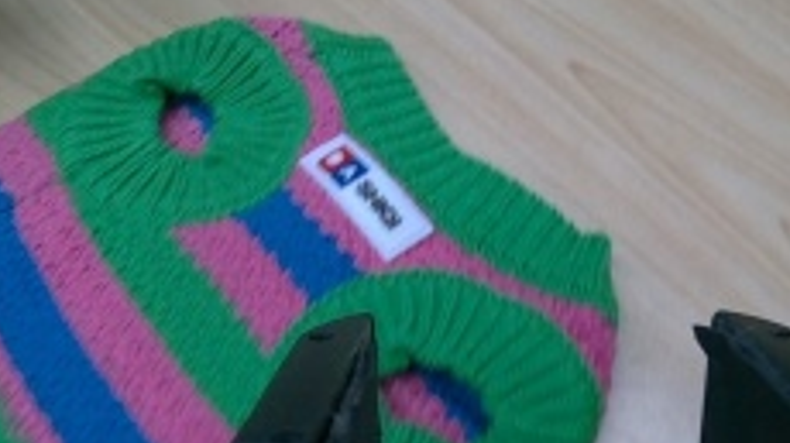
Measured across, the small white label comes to 0.5 in.
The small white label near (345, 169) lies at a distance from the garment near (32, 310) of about 3.1 in.
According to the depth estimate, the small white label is 7.3 in from the camera.
